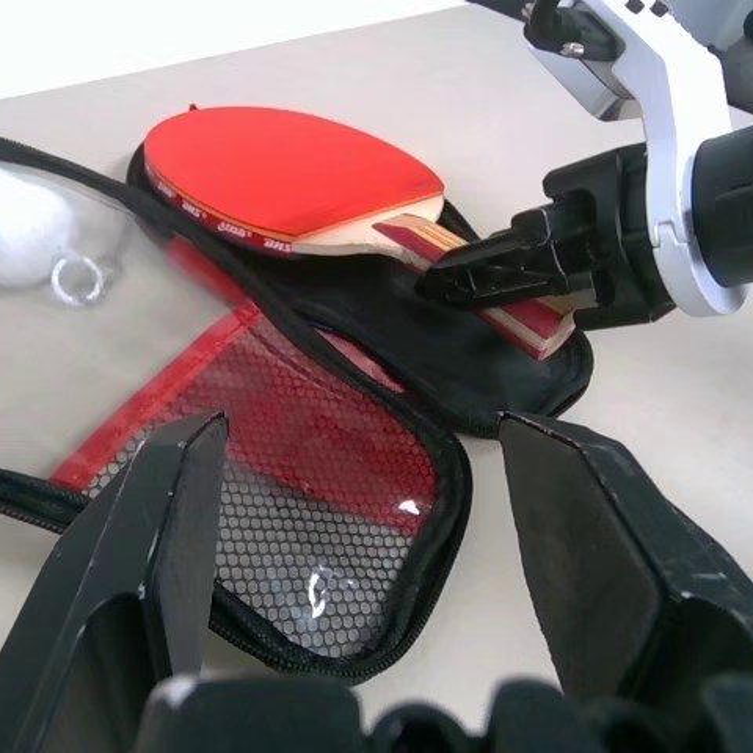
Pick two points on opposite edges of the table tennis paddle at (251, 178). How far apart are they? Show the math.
True size ~ 15.4 cm
Endpoints: (146, 167), (443, 200)
Apparent size = sqrt((443 - 146)**2 + (200 - 167)**2) = 299 px
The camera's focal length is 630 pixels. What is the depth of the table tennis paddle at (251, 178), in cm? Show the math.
Depth = focal length * true size / apparent size = 630 * 15.4 / 299 = 32.4 cm
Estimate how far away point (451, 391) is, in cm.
25.8
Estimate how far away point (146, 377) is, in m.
0.245
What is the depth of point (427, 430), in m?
0.245
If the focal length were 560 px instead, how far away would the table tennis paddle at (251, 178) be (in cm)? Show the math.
Depth = focal length * true size / apparent size = 560 * 15.4 / 299 = 28.8 cm
